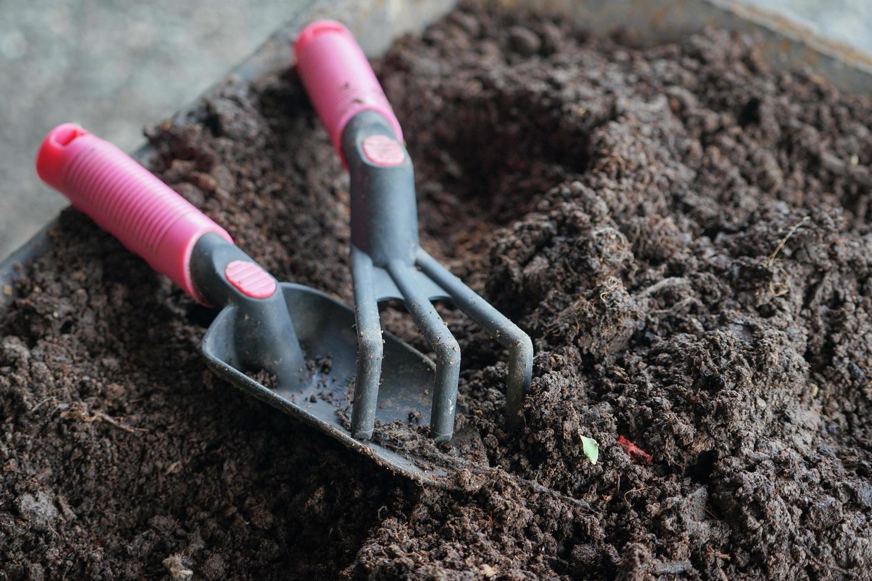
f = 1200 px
will need to grip the metal tine at (x=365, y=346), how wide is it
Answer in a sentence.
Answer: A grasp on the metal tine at (x=365, y=346) requires a jaw opening of about 10 millimetres.
Ignore everything else; how wide is the ribbed pink grip at (x=126, y=200)? Answer in a sentence.
Answer: The width across the ribbed pink grip at (x=126, y=200) works out to 33 millimetres.
Actual length of the pink oval button at (x=250, y=278), please. Answer in a sentence.
Answer: Tip to tip, the pink oval button at (x=250, y=278) measures about 24 millimetres.
The ribbed pink grip at (x=126, y=200) — real length? Answer in a sentence.
Answer: The estimate for the length of the ribbed pink grip at (x=126, y=200) is 103 millimetres.
